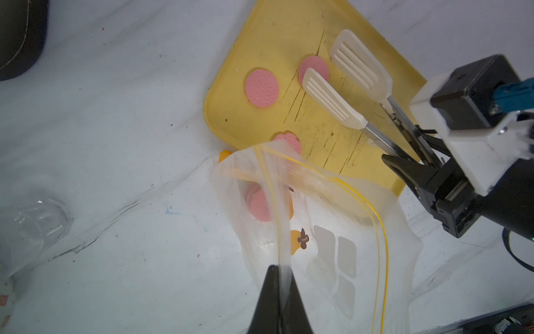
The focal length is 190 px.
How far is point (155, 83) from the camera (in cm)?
21.0
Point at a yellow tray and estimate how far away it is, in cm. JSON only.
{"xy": [288, 30], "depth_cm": 22.9}
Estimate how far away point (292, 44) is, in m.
0.232
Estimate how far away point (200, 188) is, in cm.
23.9
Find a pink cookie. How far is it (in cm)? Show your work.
Location: (262, 89)
Endpoints: (245, 88), (278, 88)
Span in the image = 278 - 245 = 33 px
Physical span: about 4.2 cm
Distance from the camera = focal length * physical span / span in the image = 190 * 4.2 / 33 = 24.2 cm
